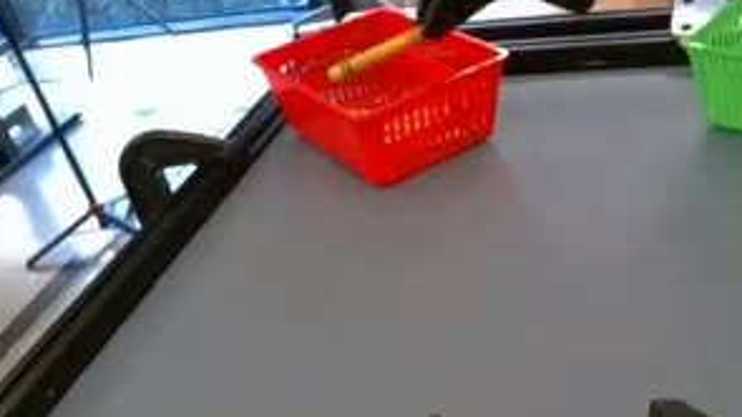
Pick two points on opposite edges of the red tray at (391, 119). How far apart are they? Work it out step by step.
Actual size ≈ 14.3 cm
Edge pixels: (298, 130), (497, 50)
Size in pixels = √((497 − 298)² + (130 − 50)²) = 214 px
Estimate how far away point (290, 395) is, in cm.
36.4
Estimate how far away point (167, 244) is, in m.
0.47
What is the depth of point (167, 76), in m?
3.15
